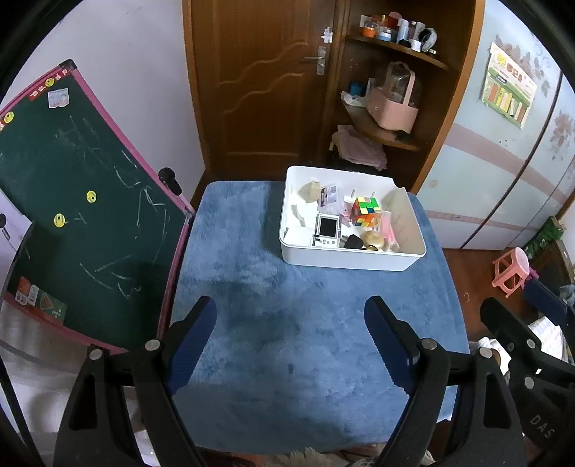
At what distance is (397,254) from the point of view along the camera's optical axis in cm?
40.4

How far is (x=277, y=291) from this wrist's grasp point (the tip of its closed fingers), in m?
0.32

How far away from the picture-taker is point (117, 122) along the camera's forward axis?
55.7 cm

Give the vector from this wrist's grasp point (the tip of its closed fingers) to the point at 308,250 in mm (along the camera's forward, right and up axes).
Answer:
(283, 39, 15)

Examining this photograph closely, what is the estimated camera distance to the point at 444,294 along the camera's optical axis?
43.6cm

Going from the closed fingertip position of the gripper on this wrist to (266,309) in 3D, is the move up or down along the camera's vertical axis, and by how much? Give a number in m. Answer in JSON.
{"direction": "down", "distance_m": 0.101}

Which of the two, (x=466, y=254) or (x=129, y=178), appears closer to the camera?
(x=129, y=178)

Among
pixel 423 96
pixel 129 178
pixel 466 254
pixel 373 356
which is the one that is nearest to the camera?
pixel 373 356

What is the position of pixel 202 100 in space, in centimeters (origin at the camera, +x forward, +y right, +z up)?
(115.4, -56.0, 91.2)

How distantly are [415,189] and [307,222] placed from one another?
69.3cm

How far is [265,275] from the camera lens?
45.7 cm

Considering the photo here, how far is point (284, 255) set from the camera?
1.486 ft

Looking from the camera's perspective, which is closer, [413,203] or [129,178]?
[129,178]

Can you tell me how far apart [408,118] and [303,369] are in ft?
3.38

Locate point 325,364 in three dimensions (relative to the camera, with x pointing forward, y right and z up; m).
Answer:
(0.354, 0.069, -0.227)

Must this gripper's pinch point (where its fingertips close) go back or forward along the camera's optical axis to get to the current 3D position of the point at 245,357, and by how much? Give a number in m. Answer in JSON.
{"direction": "forward", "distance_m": 0.226}

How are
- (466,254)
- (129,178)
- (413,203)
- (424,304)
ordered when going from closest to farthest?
(424,304), (129,178), (413,203), (466,254)

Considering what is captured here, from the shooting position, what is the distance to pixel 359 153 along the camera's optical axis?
3.630ft

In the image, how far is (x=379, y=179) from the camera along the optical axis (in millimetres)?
544

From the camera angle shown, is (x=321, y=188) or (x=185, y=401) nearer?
(x=185, y=401)

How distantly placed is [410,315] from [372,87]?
1058 millimetres

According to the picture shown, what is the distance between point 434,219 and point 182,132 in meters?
1.60

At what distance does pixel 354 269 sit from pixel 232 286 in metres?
0.27

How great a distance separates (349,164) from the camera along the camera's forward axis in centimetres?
114.3

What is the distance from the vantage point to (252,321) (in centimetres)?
39.7

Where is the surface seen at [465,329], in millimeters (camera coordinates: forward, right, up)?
(378, 435, -220)

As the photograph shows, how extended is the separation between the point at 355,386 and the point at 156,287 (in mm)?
545
